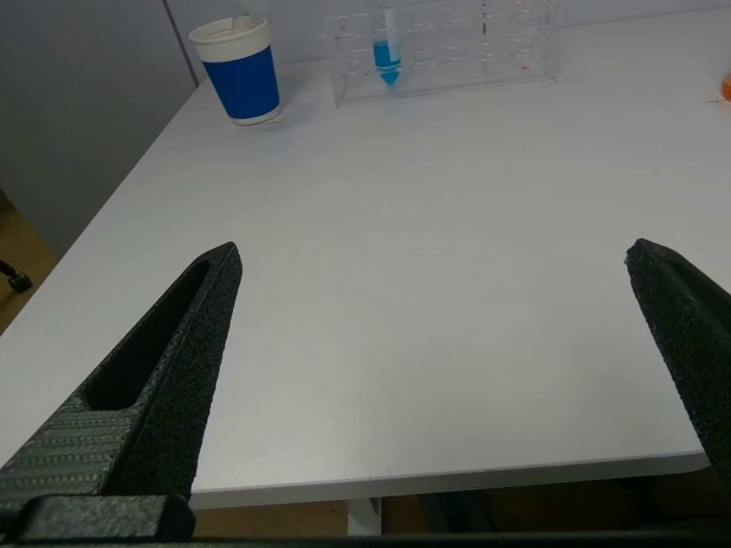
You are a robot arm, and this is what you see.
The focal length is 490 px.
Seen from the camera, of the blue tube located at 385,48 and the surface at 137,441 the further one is the blue tube located at 385,48.
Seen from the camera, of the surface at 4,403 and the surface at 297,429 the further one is the surface at 4,403.
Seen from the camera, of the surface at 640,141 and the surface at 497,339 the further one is the surface at 640,141.
